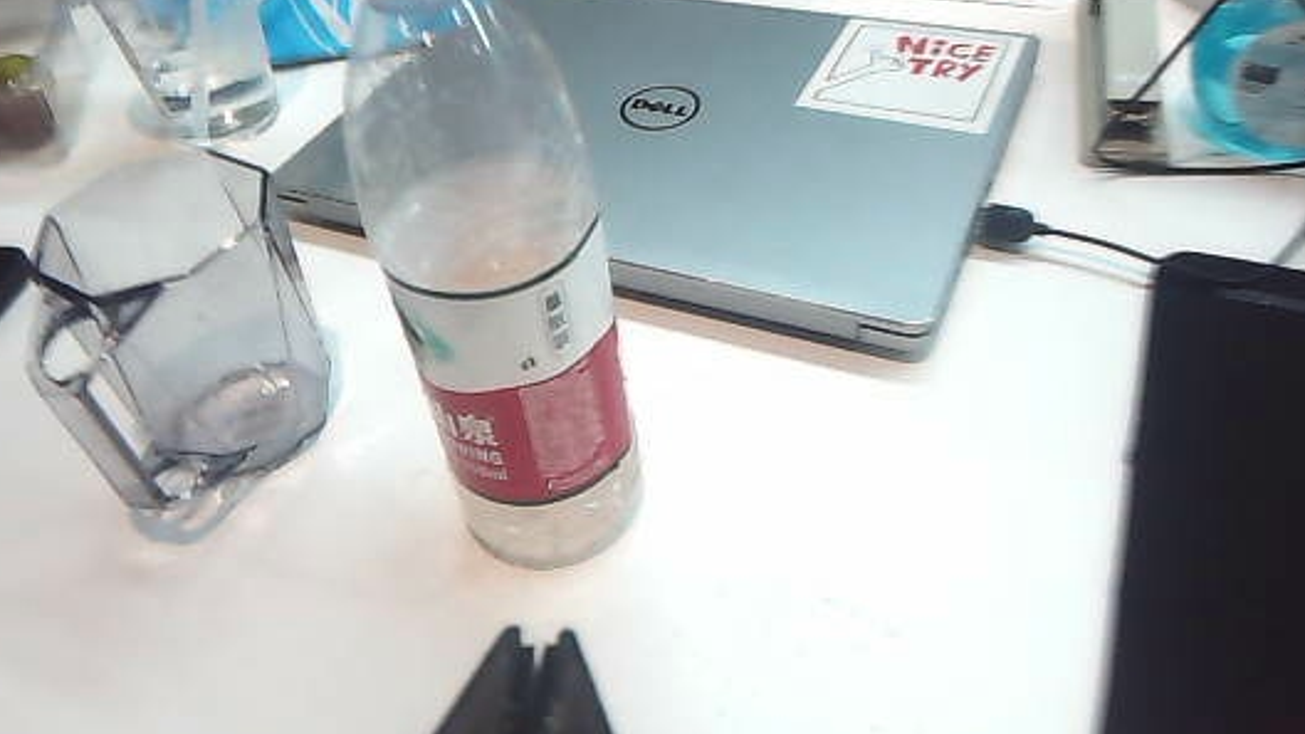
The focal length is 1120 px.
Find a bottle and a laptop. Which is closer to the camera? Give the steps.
Bottle: at (465, 142), depth ≈ 27.8 cm
Laptop: at (794, 161), depth ≈ 50.4 cm
Depths: 27.8 < 50.4
Closer: bottle
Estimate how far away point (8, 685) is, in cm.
36.5
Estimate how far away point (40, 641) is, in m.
0.377
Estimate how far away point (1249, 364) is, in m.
0.407
